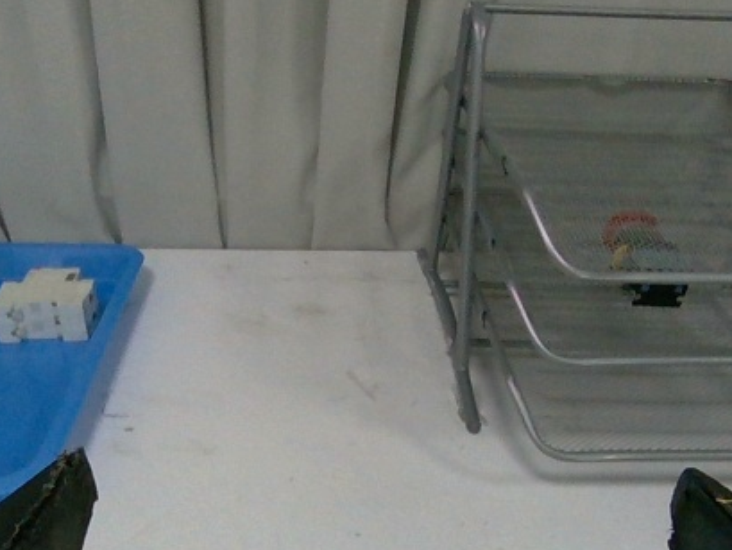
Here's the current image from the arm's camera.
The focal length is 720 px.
Q1. The rack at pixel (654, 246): nearer than 700 mm to the end effector's fingertips?
A1. Yep

